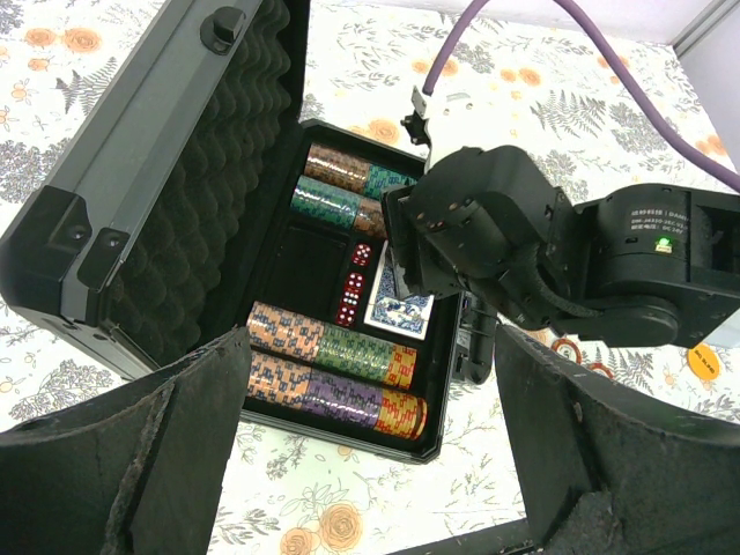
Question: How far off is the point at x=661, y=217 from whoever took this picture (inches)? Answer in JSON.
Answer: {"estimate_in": 8.8}

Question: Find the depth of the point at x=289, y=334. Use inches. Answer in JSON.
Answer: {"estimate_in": 16.0}

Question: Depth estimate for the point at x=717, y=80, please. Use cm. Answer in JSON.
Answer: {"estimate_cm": 82.5}

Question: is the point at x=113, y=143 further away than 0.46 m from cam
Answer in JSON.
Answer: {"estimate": false}

